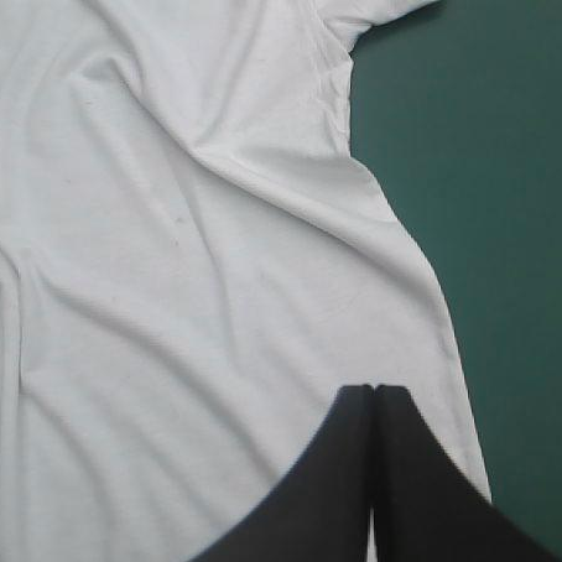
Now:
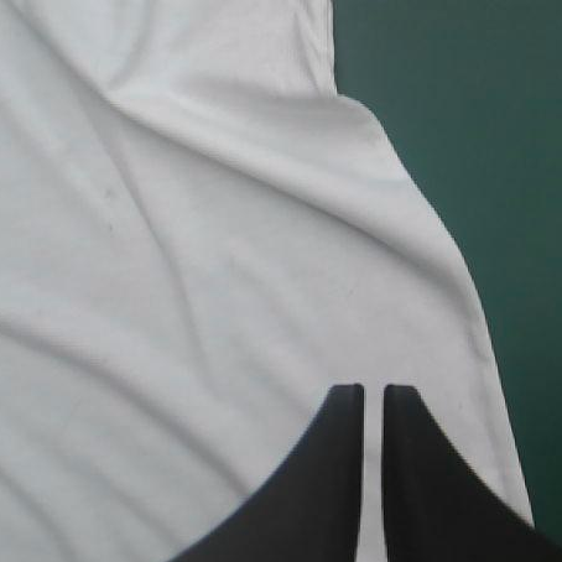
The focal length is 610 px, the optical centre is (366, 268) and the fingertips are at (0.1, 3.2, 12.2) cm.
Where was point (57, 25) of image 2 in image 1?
[163, 106]
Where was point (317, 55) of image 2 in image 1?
[338, 133]
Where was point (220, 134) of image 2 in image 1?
[266, 180]
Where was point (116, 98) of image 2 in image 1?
[198, 153]
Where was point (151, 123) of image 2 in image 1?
[219, 170]
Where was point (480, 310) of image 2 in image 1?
[449, 318]
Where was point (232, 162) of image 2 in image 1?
[272, 200]
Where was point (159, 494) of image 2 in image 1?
[184, 450]
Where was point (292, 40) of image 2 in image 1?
[321, 125]
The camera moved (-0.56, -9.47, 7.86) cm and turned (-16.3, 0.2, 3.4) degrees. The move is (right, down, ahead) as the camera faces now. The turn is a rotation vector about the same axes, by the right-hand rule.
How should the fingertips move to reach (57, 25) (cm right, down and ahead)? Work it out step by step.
Same point in image 1: (163, 106)
Lens distortion: small
Without the rotation = (163, 106) rotated by (16.3, -0.2, -3.4) degrees = (119, -86)
Parallax in y = -86 - 25 = -111 px
Pixels from centre = -86 - 268 = -354 px
Depth = (focal length * move down - pixels from centre * move ahead) / parallax = (610 * (-9.47) - (-354) * 7.86) / (-111) = (-5776.7 - (-2782.44)) / (-111) = -2994.26 / (-111) = 27.0 cm
Right of the camera ≈ -13.5 cm
Down from the camera ≈ -10.6 cm
Offset = (right, down, depth) - fingertips = (-13.5, -10.6, 27.0) - (0.1, 3.2, 12.2) = (-13.6, -13.8, 14.8) cm
Would closing now pinch that exact spot? no
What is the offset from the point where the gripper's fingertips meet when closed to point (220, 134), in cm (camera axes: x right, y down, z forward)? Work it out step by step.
Same point in image 1: (266, 180)
Lens distortion: small
Without the rotation = (266, 180) rotated by (16.3, -0.2, -3.4) degrees = (244, -3)
Parallax in y = -3 - 134 = -137 px
Pixels from centre = -3 - 268 = -271 px
Depth = (focal length * move down - pixels from centre * move ahead) / parallax = (610 * (-9.47) - (-271) * 7.86) / (-137) = (-5776.7 - (-2130.06)) / (-137) = -3646.64 / (-137) = 26.6 cm
Right of the camera = (x - centre x) * depth / focal length = (220 - 366) * 26.6 / 610 = -6.4 cm
Down from the camera = (y - centre y) * depth / focal length = (134 - 268) * 26.6 / 610 = -5.8 cm
Offset = (right, down, depth) - fingertips = (-6.4, -5.8, 26.6) - (0.1, 3.2, 12.2) = (-6.5, -9.0, 14.4) cm
Would closing now pinch that exact spot? no
